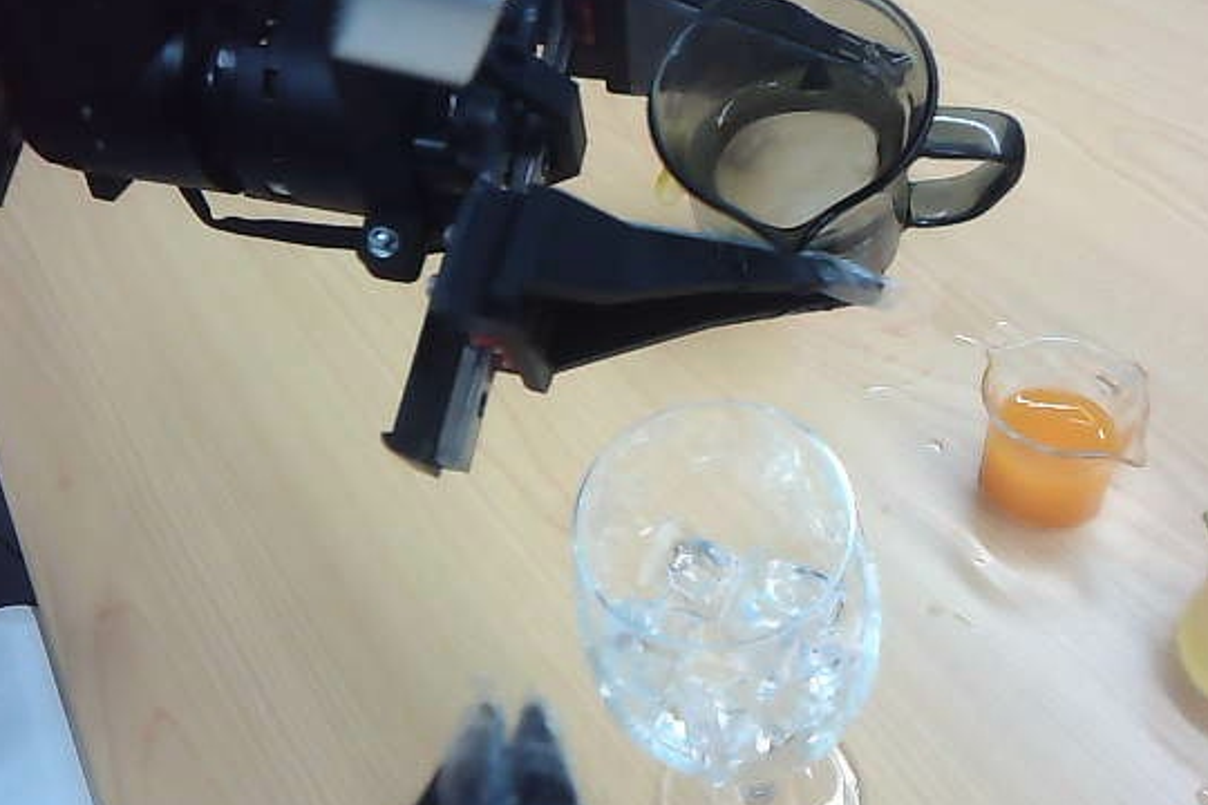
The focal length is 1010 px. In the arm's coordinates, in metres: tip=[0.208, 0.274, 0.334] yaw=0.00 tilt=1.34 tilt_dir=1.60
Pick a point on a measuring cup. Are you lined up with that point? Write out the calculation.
Measuring cup: at (741, 86)
Where the gripper would land if lowered straight down: below the picture
Error right in the picture: about 0.031 m
Error up in the picture: about 0.159 m
Picture right, in the arm's axes = (cos(yaw), sin(yaw)) = (cos(0.00), sin(0.00)) = (1.000, 0.000)
Picture up, in the arm's axes = (-sin(yaw), cos(yaw)) = (0.000, 1.000)
Move = error right * picture right + error up * picture up = 0.031 * (1.000, 0.000) + 0.159 * (0.000, 1.000) = (0.031, 0.159) m
New position = tip + move = (0.208, 0.274) + (0.031, 0.159) = (0.239, 0.433) m
Length of the move = sqrt(0.031^2 + 0.159^2) = 0.162 m
Lined up (within 0.02 m)? 0.162 >= 0.02, so no
